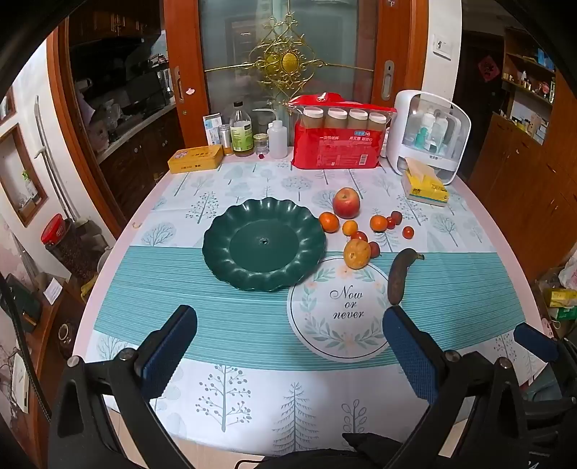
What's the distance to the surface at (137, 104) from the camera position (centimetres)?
The surface at (137, 104) sits 133.3 cm from the camera.

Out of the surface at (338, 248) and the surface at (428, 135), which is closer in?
Looking at the surface at (338, 248) and the surface at (428, 135), the camera sits closer to the surface at (338, 248).

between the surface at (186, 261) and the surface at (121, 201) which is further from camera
Looking at the surface at (186, 261) and the surface at (121, 201), the one further back is the surface at (121, 201).

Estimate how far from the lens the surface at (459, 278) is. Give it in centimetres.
The depth of the surface at (459, 278) is 38.0 cm.

